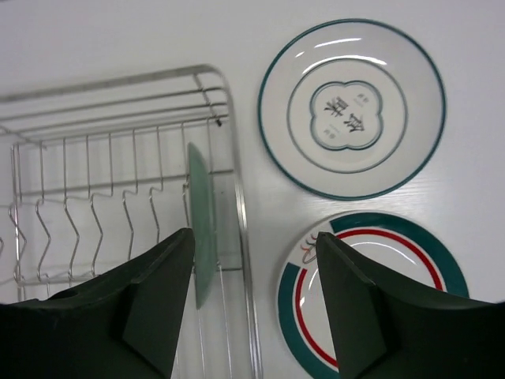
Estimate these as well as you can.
Question: How far is the grey motif from the closed-fingertip point along each camera axis (x right, y down, z forward)? Report x, y, z in millimetres, measured from the fingertips.
Answer: (110, -121, 207)

